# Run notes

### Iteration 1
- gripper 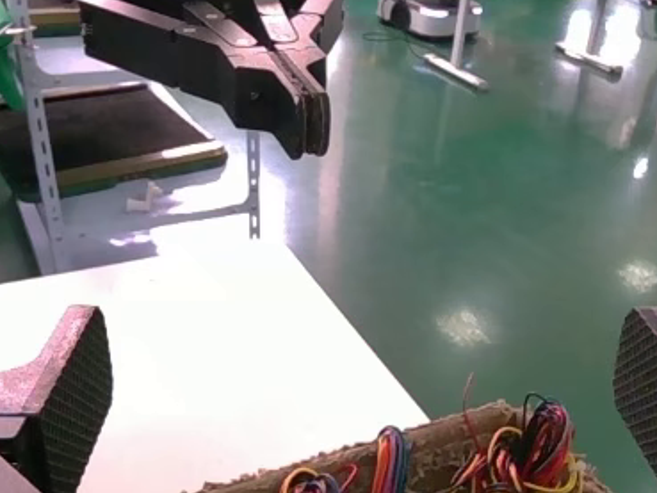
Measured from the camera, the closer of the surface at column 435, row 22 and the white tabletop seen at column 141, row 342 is the white tabletop seen at column 141, row 342.

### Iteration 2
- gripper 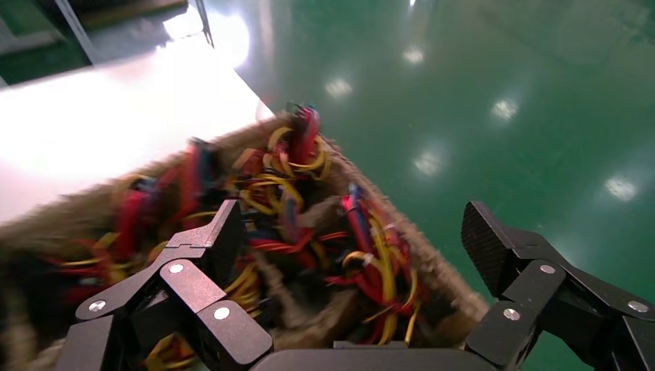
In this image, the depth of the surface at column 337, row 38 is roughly 2.01 m.
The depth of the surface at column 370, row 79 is 1.77 m.
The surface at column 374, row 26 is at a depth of 2.10 m.
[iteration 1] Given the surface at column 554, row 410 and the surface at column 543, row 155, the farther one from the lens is the surface at column 543, row 155.
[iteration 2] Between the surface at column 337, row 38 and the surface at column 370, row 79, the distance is 0.44 m.
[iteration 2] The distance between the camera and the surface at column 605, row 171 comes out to 1.40 m.
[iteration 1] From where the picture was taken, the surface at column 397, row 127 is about 3.02 m away.
